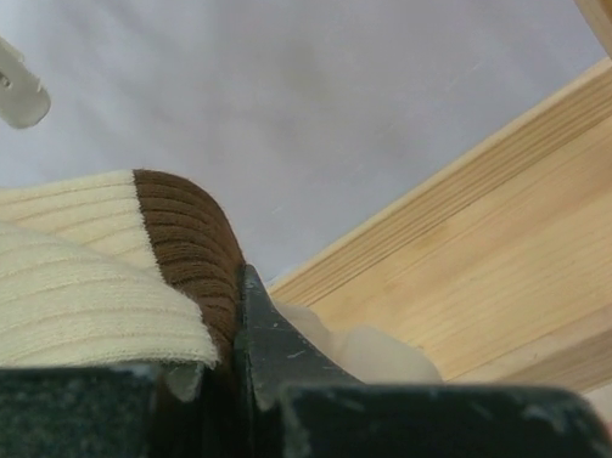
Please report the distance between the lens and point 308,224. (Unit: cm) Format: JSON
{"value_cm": 68.4}
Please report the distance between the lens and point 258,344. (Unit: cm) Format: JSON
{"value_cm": 8.7}
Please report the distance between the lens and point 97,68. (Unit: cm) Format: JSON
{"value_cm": 54.2}
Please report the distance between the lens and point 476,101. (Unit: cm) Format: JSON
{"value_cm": 57.9}
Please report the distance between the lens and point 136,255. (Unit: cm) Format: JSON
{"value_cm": 11.0}
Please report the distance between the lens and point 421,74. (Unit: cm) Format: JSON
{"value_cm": 56.0}
